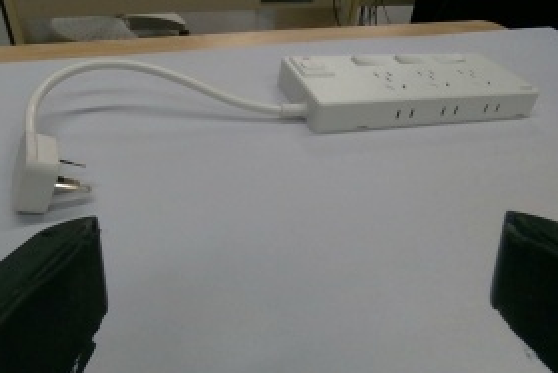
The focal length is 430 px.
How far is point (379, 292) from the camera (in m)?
0.22
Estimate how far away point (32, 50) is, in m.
0.45
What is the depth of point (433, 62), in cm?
40.1
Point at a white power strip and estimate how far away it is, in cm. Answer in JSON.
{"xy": [363, 92], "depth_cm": 33.9}
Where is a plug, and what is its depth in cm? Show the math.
Position in the image: (40, 182)
Edges: (50, 136), (50, 202)
Size in the image = 202 - 136 = 66 px
True size ≈ 3.7 cm
Distance from the camera = focal length · true size / size in the image = 430 · 3.7 / 66 = 24.1 cm
